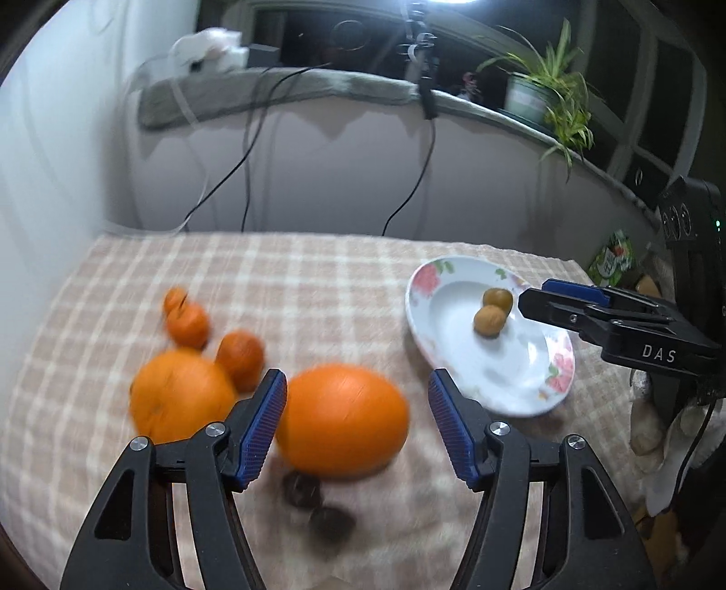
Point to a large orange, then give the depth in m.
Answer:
(343, 420), 0.122 m

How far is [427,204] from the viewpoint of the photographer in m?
0.48

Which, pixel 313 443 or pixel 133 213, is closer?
pixel 313 443

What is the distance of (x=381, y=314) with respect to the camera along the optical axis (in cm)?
25.1

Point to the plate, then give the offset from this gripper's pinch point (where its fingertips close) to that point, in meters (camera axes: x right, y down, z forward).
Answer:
(558,368), offset (0.184, 0.026, 0.072)

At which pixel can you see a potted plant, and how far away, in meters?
[536, 95], 0.359 meters

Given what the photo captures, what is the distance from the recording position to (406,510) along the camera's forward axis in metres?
0.14

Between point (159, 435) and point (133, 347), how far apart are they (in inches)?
4.66

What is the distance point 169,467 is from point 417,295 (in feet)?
0.69

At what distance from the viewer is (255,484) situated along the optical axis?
133 mm

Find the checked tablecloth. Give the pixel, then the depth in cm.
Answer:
(318,282), 26.7 cm

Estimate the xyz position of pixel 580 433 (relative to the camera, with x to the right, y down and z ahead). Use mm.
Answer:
(208, 123, 177)

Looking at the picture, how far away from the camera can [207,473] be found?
55mm

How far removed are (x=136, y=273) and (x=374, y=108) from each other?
38.4cm

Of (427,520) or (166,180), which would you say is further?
(166,180)

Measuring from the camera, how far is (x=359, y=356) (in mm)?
217

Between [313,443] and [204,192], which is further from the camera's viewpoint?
[204,192]

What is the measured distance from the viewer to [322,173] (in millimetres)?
411

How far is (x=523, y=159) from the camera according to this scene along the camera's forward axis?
1.366 feet

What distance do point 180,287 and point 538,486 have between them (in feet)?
1.18

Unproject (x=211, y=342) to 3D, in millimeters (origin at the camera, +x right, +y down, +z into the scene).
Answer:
(-117, 32, 200)

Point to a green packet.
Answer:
[613, 259]
